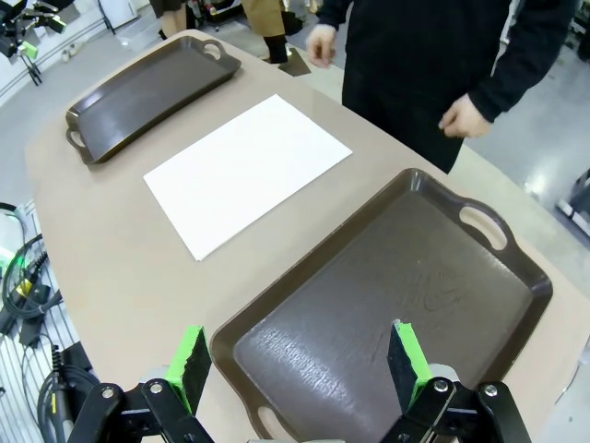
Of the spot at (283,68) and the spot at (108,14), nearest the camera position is the spot at (283,68).
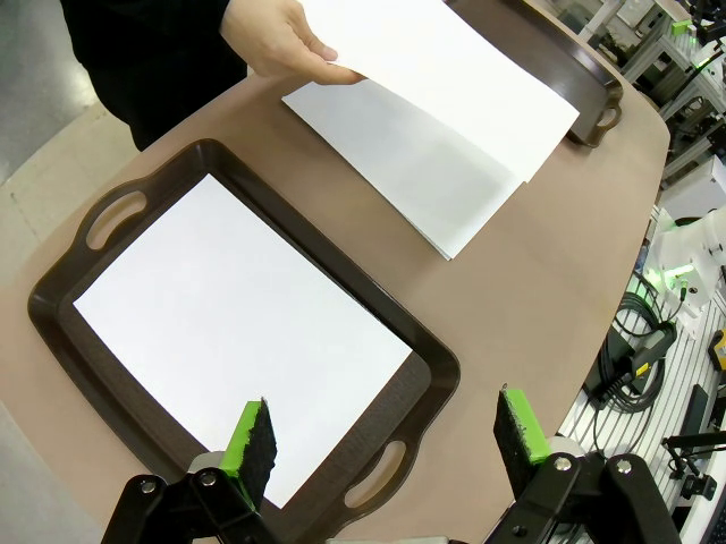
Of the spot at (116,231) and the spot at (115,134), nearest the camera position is the spot at (116,231).
